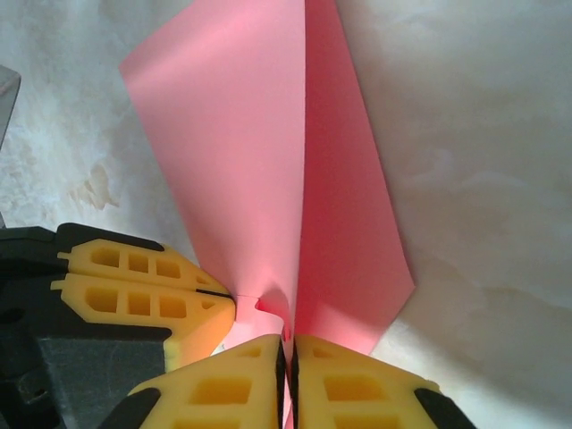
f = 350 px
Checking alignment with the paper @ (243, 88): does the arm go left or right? left
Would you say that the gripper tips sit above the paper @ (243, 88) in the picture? no
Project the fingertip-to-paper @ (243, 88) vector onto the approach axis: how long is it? 4.4 centimetres
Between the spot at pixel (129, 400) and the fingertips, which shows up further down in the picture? the spot at pixel (129, 400)
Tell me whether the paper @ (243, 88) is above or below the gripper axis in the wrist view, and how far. 6.1 centimetres up
